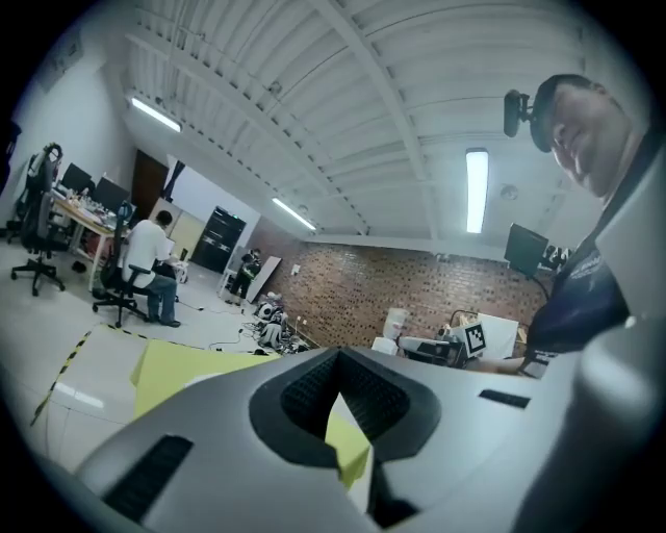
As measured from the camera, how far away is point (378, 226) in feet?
11.12

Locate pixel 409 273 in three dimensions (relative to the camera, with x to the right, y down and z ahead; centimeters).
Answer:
(128.5, 9.2, 264.3)

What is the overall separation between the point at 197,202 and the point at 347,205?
759.8 centimetres

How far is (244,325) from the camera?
2722mm

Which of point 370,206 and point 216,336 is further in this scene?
point 370,206

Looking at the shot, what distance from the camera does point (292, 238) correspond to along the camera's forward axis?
5376mm

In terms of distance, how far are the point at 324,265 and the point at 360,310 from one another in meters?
1.57

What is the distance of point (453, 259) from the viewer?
2266 mm

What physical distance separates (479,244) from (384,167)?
1978 millimetres

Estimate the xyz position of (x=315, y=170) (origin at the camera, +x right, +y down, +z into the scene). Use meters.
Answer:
(-0.337, -1.568, 2.268)

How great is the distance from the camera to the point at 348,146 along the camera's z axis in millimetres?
1731

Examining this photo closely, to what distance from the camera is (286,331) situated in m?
3.14

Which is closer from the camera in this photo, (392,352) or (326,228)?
(392,352)

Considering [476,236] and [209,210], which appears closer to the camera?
[476,236]

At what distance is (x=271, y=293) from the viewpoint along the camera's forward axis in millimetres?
4420

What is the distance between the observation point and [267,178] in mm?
2974

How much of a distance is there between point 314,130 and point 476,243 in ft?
9.72

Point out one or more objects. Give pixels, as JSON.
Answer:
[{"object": "cloth", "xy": [183, 364]}]
